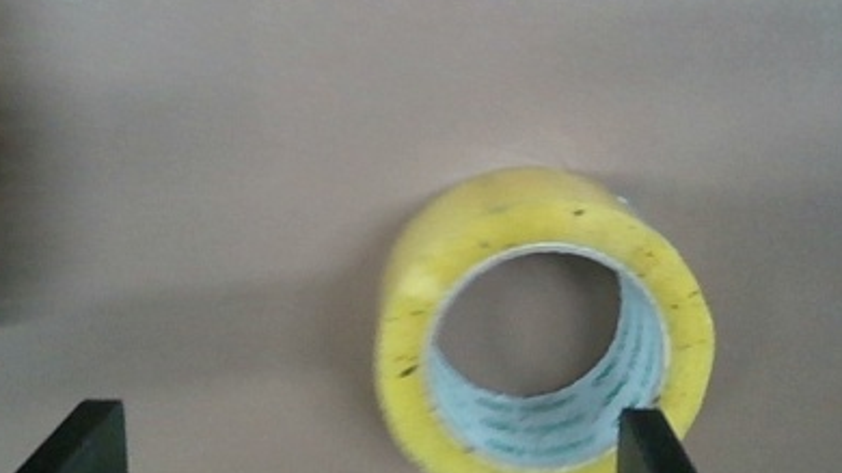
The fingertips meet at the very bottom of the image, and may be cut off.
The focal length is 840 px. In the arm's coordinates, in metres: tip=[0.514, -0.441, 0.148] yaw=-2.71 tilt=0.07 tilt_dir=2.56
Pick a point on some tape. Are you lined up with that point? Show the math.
Tape: pixel (545, 340)
Spot straight below the gripper: (382, 244)
Gap right in the image ≈ 0.061 m
Gap up in the image ≈ -0.040 m
Image right, in the arm's axes = (cos(yaw), sin(yaw)) = (cos(-2.71), sin(-2.71)) = (-0.908, -0.418)
Image up, in the arm's axes = (-sin(yaw), cos(yaw)) = (0.418, -0.908)
Move = gap right × image right + gap up × image up = 0.061 × (-0.908, -0.418) + (-0.040) × (0.418, -0.908) = (-0.072, 0.011) m
New position = tip + move = (0.514, -0.441) + (-0.072, 0.011) = (0.442, -0.430) m
Distance to move = √((-0.072)² + 0.011²) = 0.073 m
Lined up (within 0.02 m)? 0.073 ≥ 0.02, so no
